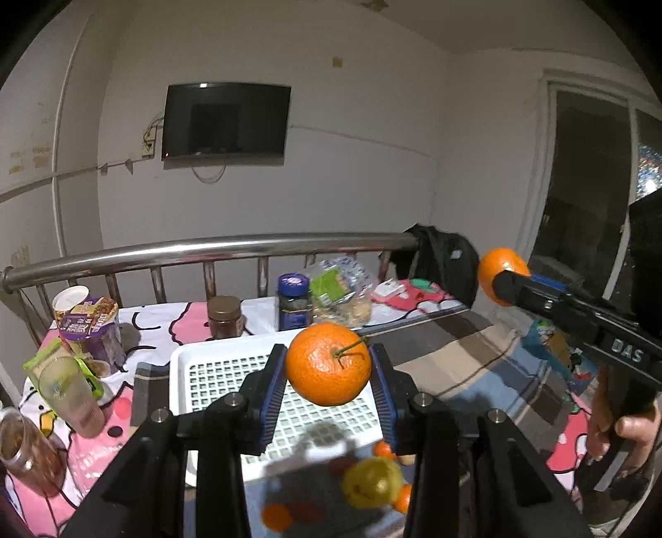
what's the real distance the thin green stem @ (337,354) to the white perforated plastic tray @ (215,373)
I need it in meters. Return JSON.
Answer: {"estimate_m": 0.363}
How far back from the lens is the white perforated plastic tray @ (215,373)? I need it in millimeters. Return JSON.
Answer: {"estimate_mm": 383}
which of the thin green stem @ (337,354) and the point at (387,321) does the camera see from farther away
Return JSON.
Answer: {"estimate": "point at (387,321)"}
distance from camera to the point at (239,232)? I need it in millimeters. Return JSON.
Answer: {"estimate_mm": 1606}
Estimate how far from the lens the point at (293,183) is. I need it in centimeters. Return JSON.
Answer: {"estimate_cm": 159.9}
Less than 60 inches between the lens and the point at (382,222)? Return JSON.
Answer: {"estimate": false}
